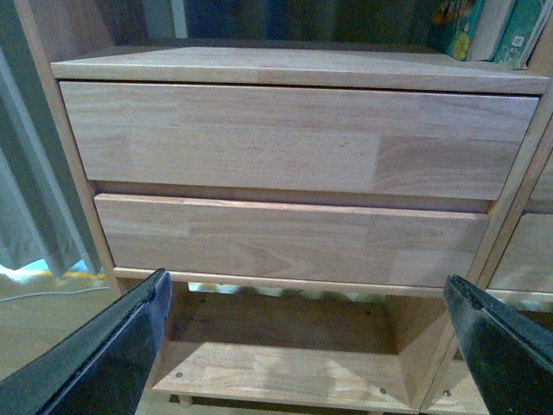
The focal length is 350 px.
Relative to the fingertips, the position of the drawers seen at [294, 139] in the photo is higher.
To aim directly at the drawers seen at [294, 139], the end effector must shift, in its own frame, down.
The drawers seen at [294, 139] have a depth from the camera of 41.5 centimeters.
